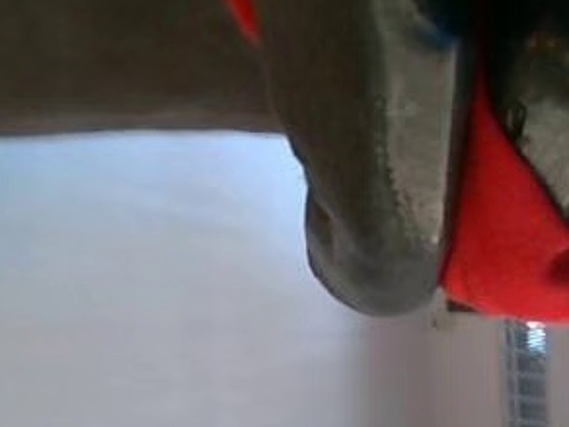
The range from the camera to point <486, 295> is 2.9 in.
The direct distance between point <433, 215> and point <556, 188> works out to 0.4 in.
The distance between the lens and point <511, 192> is 2.5 in.
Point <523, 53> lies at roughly 2.3 in from the camera.
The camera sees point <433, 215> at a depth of 2.5 in.
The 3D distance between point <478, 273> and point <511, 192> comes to 0.4 in.
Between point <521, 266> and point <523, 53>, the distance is 0.8 in.
